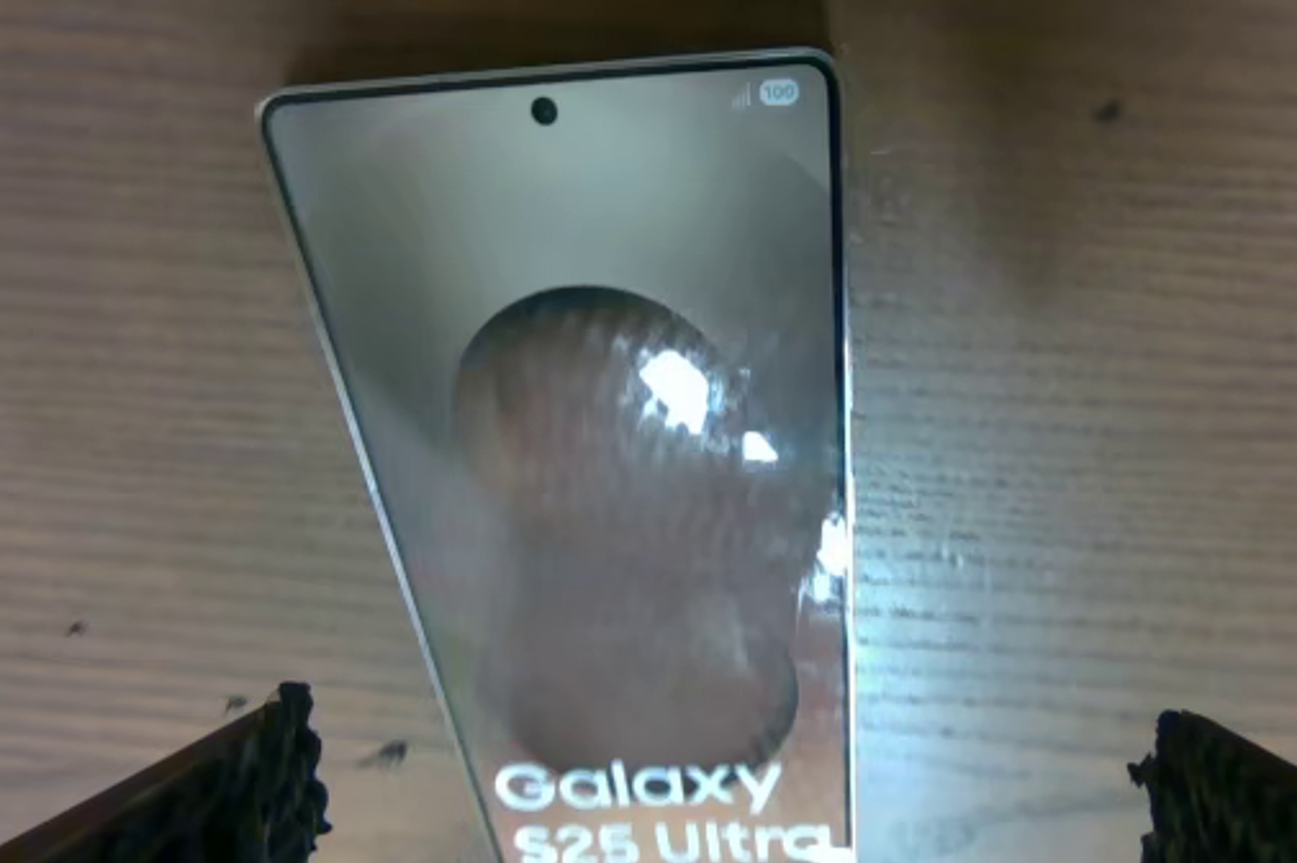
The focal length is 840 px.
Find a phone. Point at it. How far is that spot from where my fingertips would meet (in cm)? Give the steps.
Where the fingertips would meet: pixel (745, 759), depth ~ 9.5 cm
Phone: pixel (568, 219), depth ~ 11.3 cm
Ahead = object depth - fingertip depth = 11.3 - 9.5 = 1.8 cm
Right of the fingertips ~ -2.4 cm
Down from the fingertips ~ -6.7 cm
Total distance = sqrt(ahead**2 + right**2 + down**2) = sqrt(1.8**2 + (-2.4)**2 + (-6.7)**2) = 7.3 cm
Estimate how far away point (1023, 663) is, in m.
0.16
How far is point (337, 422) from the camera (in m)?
0.14
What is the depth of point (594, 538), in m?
0.14
